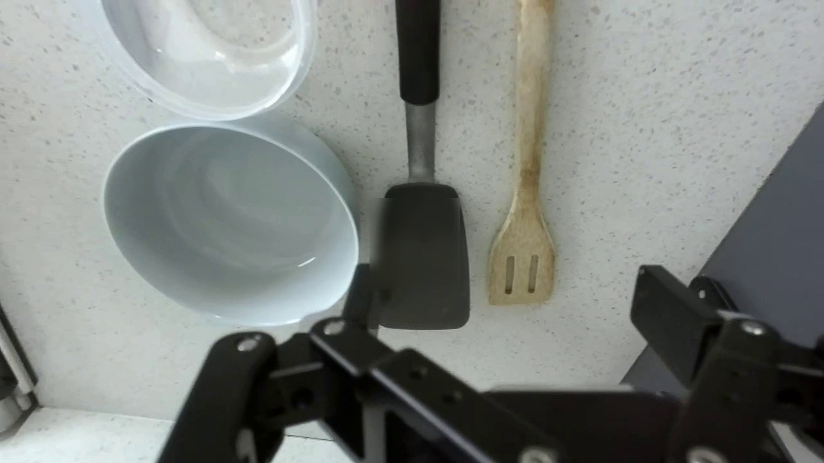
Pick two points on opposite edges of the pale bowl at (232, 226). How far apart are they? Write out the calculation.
Real size ≈ 17.3 cm
Edges: (104, 183), (357, 260)
Apparent size = √((357 - 104)² + (260 - 183)²) = 264 px
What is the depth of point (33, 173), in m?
0.383
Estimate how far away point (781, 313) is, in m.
0.330
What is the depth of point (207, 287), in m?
0.389
